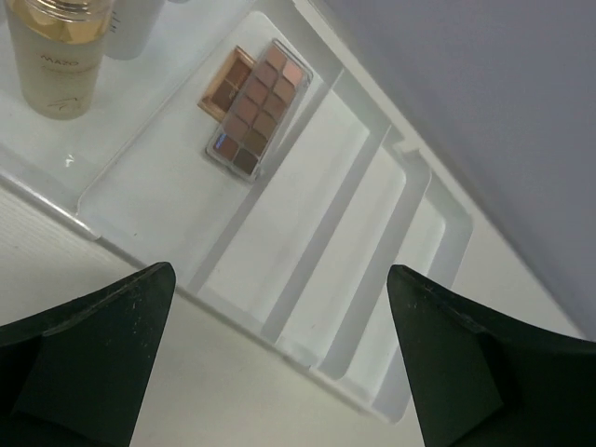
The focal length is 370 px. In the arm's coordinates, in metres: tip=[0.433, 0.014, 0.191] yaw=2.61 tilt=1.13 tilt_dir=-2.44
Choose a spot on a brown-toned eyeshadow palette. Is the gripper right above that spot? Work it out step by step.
Brown-toned eyeshadow palette: pixel (280, 78)
Going straight down, the gripper lands at: (167, 274)
Gap right in the image ≈ 0.087 m
Gap up in the image ≈ 0.182 m
Image right, in the arm's axes = (cos(yaw), sin(yaw)) = (cos(2.61), sin(2.61)) = (-0.862, 0.507)
Image up, in the arm's axes = (-sin(yaw), cos(yaw)) = (-0.507, -0.862)
Move = gap right × image right + gap up × image up = 0.087 × (-0.862, 0.507) + 0.182 × (-0.507, -0.862) = (-0.167, -0.113) m
Target = tip + move = (0.433, 0.014) + (-0.167, -0.113) = (0.266, -0.099) m
Distance to move = √((-0.167)² + (-0.113)²) = 0.202 m
Lined up (within 0.02 m)? 0.202 ≥ 0.02, so no
